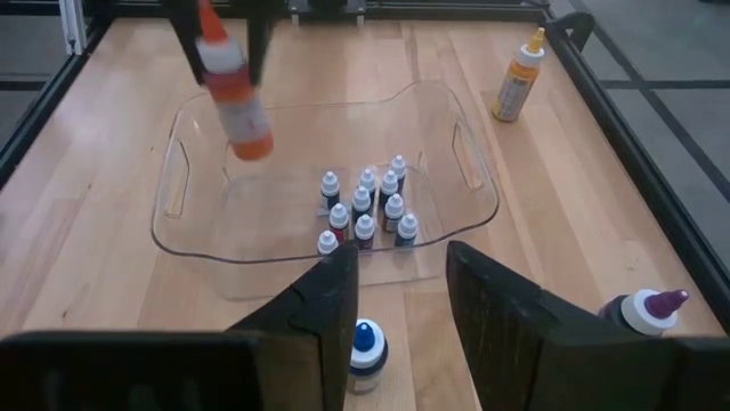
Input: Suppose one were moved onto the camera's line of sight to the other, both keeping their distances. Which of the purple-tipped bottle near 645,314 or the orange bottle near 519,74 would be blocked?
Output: the orange bottle
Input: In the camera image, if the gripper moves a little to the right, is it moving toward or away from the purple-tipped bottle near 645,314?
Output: toward
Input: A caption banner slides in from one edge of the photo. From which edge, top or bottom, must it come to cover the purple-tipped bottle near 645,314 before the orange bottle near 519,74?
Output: bottom
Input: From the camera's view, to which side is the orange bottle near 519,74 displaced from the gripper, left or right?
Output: right
